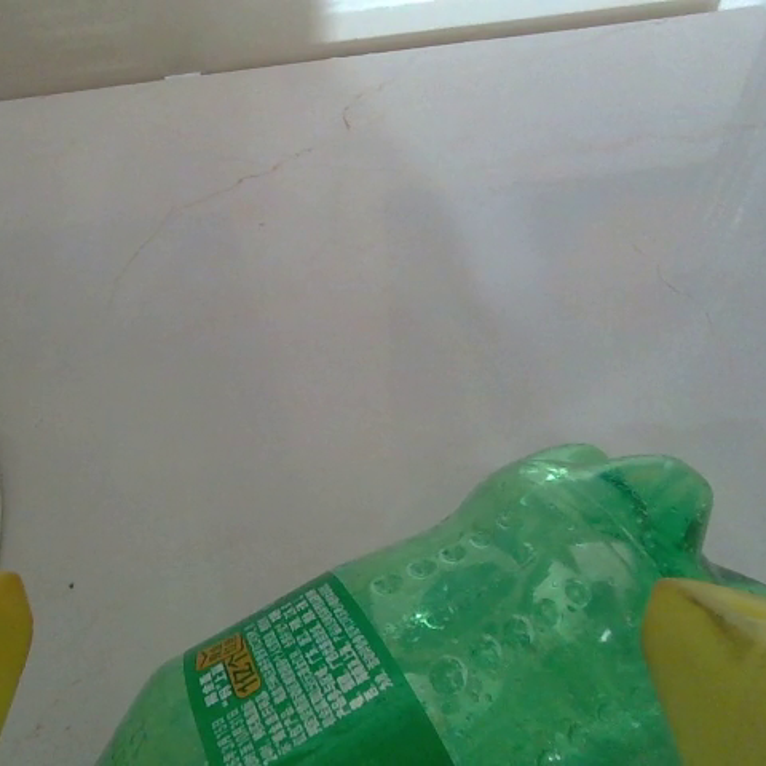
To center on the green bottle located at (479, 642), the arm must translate right.
